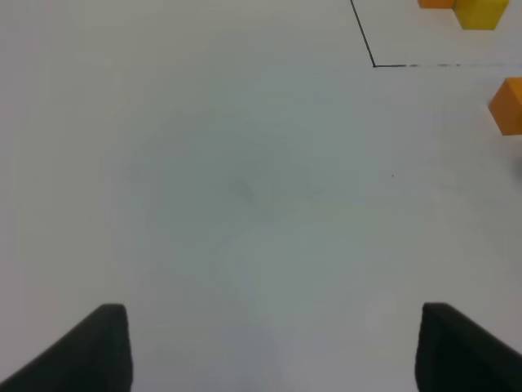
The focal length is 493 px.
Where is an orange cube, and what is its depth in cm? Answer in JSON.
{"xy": [507, 105], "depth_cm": 46.7}
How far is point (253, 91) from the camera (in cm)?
47.7
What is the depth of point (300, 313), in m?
0.35
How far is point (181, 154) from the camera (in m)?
0.43
